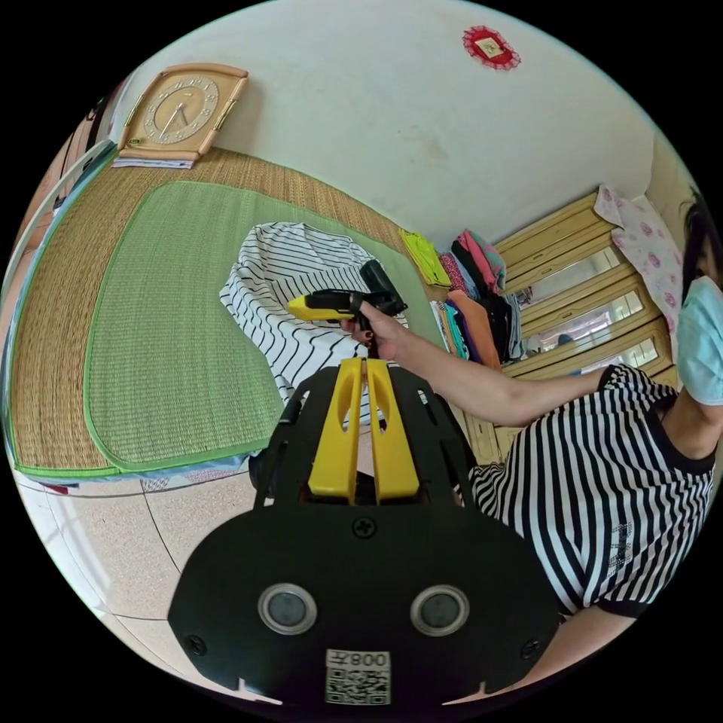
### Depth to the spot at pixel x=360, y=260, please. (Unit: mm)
approx. 592 mm

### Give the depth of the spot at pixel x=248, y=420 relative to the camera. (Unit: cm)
approx. 26.8 cm

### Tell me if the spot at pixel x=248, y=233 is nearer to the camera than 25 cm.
no

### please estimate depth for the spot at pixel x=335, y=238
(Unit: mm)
approx. 544 mm

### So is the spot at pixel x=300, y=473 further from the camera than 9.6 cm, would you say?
no

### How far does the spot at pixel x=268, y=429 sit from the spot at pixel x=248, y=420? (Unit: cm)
approx. 3.2 cm

